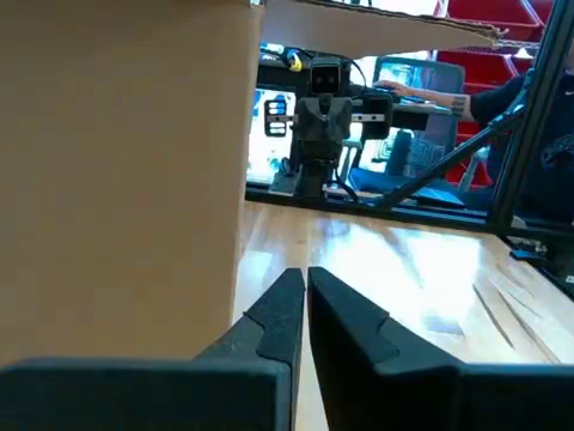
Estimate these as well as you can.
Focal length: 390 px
Query: Which is closer: the point at x=470, y=252, the point at x=280, y=327?
Result: the point at x=280, y=327
Query: Say whether the point at x=370, y=116 sits closer to the lens than the point at x=120, y=111 does. (yes/no)
Result: no
Query: Depth-wise, how much farther is the point at x=346, y=205 than the point at x=453, y=321, in inches?
Result: 11 inches
Query: Is the point at x=361, y=413 more than 4 inches from where the picture was taken? (yes/no)
Result: no
